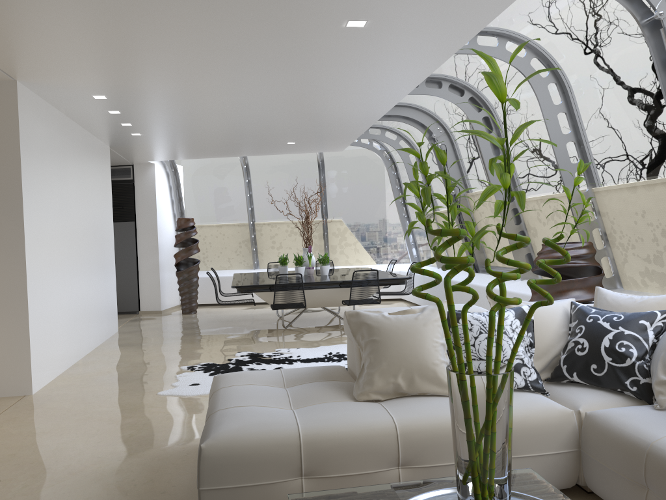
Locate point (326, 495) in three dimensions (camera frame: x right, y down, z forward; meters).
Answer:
(-0.02, 0.89, 2.09)

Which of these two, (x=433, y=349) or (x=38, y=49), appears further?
(x=38, y=49)

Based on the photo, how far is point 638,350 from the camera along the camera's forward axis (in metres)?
3.00

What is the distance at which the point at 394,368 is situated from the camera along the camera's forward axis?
3092mm

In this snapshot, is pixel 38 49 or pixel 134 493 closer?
pixel 134 493

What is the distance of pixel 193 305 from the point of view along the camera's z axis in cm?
1089

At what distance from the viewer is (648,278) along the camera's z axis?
208 inches

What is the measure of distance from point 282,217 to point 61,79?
708 centimetres

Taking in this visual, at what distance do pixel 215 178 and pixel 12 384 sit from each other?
7249 millimetres

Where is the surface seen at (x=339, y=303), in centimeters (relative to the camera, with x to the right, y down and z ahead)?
(10, 78, 853)

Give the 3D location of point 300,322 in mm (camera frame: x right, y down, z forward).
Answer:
(-529, 1169, 9295)

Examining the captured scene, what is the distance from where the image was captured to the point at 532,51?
18.2ft

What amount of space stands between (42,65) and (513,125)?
4.95 metres

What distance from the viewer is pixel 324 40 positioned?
454 centimetres

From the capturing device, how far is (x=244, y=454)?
8.49 feet

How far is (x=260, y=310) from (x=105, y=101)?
18.9 ft

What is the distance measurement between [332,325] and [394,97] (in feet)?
12.5

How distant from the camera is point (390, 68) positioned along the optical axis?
535 cm

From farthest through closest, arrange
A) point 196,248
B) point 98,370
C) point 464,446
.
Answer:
point 196,248 > point 98,370 > point 464,446

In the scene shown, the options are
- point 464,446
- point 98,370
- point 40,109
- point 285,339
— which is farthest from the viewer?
point 285,339

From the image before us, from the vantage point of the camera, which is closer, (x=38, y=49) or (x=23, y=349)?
(x=38, y=49)

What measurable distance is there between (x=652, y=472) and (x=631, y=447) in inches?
5.6

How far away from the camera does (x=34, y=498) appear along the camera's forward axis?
3138 mm
